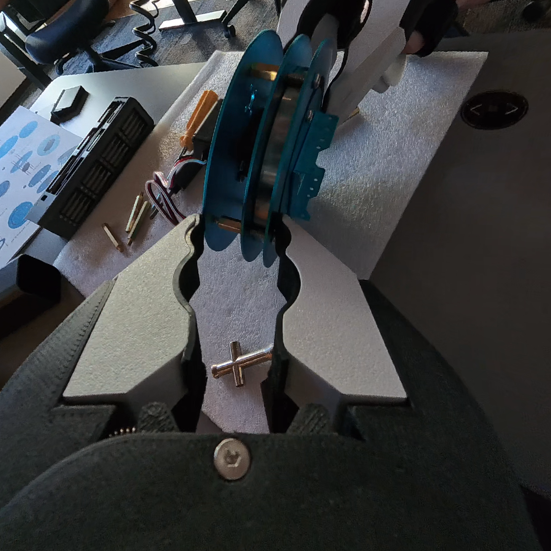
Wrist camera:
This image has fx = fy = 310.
depth from camera for the grey counter seen at (493, 235)
7.3 inches.

depth of the spot at pixel (291, 36)
7.1 inches.

How much more distant than the foam sheet seen at (390, 149) is the spot at pixel (69, 103)?
7.6 inches.

Please tell me the depth of the spot at pixel (135, 326) as seen from the camera.
3.0 inches.

Work out which of the spot at pixel (105, 241) and the spot at pixel (160, 293) is closer to the camera.
The spot at pixel (160, 293).

